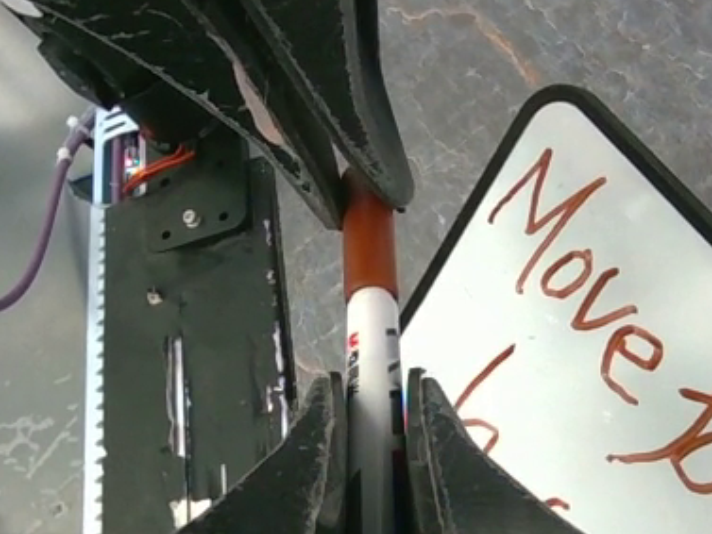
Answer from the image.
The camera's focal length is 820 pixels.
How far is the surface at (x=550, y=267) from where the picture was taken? 27.9 centimeters
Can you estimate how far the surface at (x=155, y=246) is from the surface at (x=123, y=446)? 12.5 centimeters
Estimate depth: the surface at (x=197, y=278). 49.8 centimeters
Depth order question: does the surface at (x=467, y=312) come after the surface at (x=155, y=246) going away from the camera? Nope
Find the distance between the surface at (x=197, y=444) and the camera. 45.1 centimeters
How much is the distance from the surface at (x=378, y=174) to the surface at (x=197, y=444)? 31.9 centimeters
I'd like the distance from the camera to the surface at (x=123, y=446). 46.5 centimeters
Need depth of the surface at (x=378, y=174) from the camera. 16.9 centimeters
